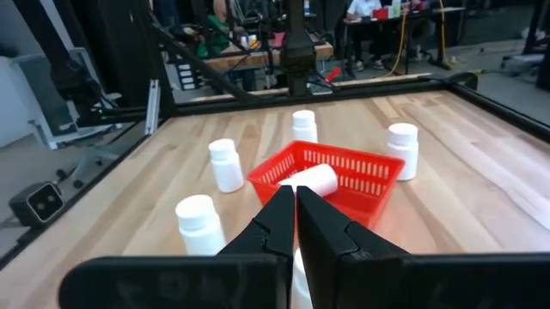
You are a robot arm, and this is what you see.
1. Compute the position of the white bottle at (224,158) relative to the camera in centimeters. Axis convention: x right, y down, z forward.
(-6.7, 0.8, 38.3)
